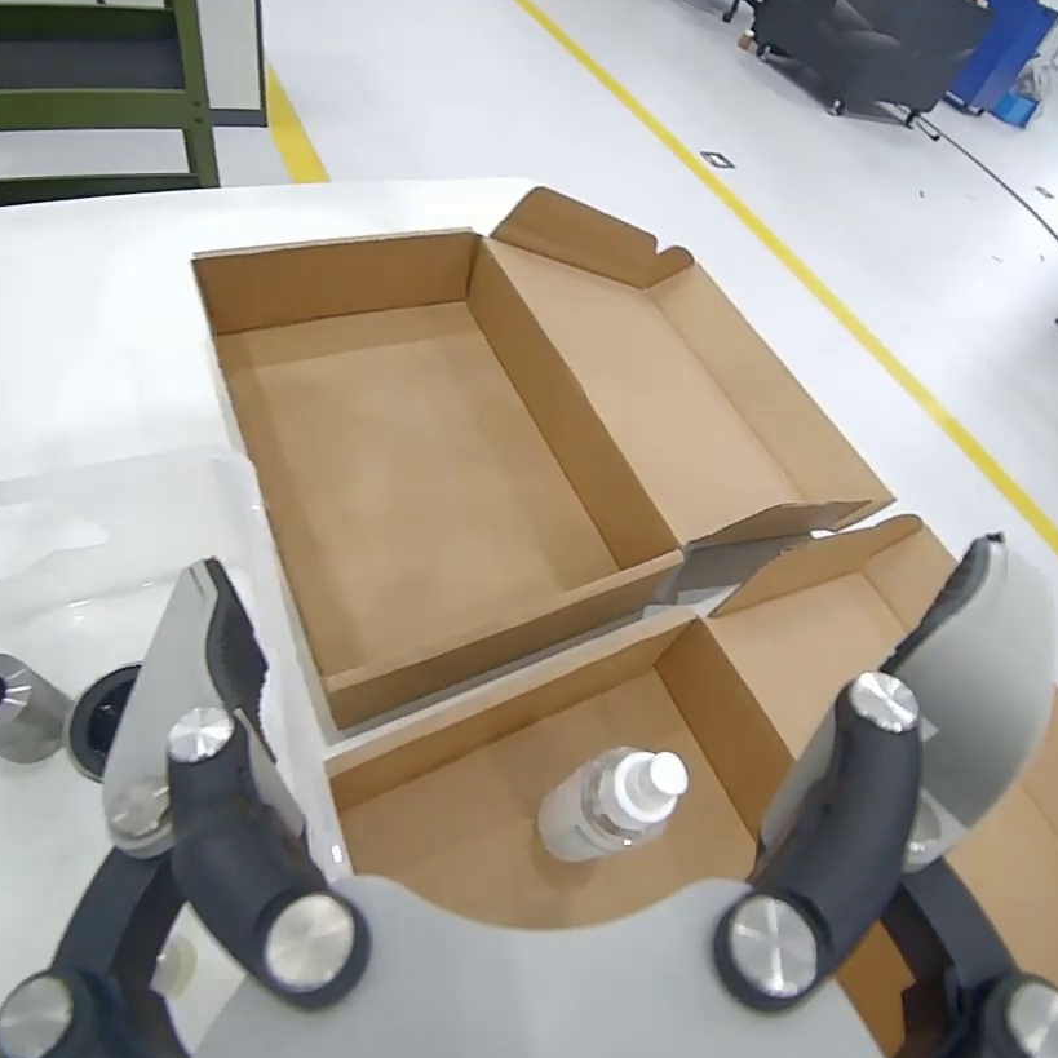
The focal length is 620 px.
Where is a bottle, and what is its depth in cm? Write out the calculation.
Pixel: (609, 805)
Edges: (597, 755), (628, 847)
Size in the image = √((628 − 597)² + (847 − 755)²) = 97 px
Actual size ≈ 3.9 cm
Distance from the camera = focal length × actual size / size in the image = 620 × 3.9 / 97 = 24.9 cm
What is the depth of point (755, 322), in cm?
167.8
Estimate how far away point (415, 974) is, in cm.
5.6
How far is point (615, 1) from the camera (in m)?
3.010
